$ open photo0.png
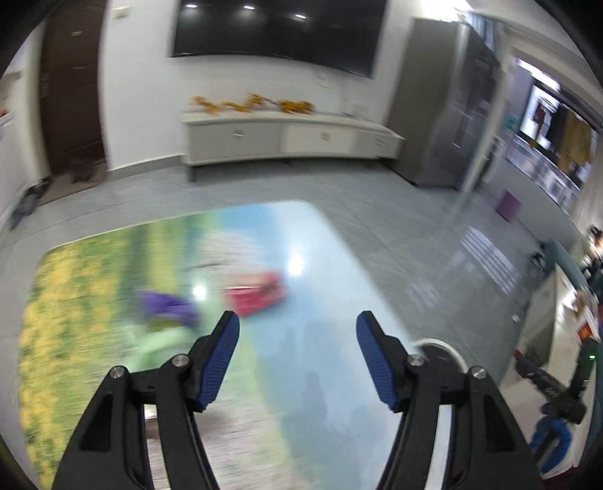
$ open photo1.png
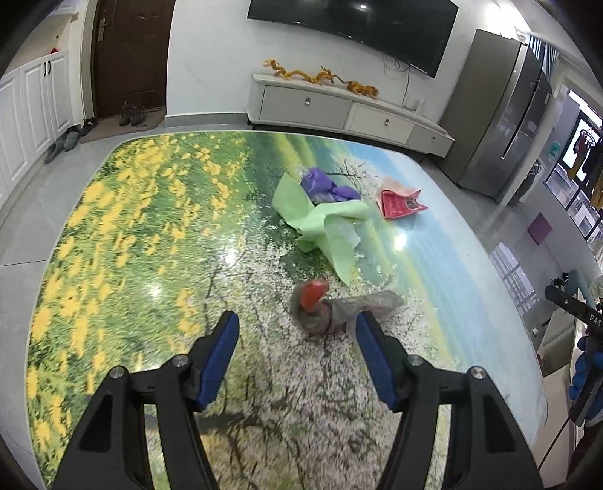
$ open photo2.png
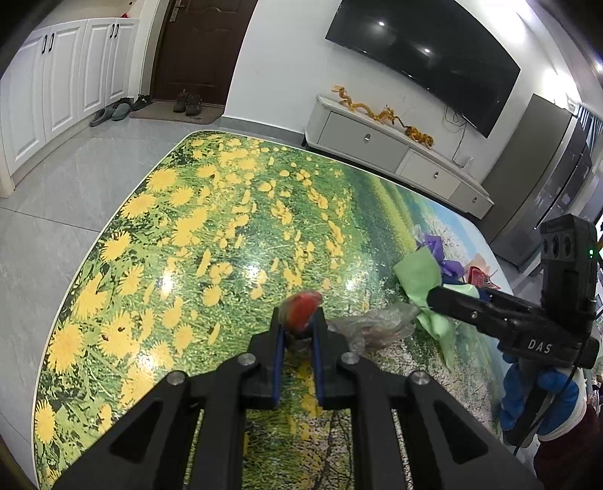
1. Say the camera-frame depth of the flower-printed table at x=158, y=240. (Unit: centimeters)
14.8 cm.
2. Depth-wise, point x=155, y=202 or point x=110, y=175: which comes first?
Point x=155, y=202.
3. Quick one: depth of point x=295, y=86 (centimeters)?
125.0 cm.
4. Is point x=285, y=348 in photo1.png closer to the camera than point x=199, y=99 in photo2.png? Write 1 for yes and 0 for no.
1
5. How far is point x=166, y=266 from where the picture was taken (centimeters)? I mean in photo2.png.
13.8 cm.
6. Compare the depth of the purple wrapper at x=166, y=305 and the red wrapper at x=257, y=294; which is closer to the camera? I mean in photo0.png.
The purple wrapper.
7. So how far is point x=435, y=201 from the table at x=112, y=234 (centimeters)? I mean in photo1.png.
44.9 cm.
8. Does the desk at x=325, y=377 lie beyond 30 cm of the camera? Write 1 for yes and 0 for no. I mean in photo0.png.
0
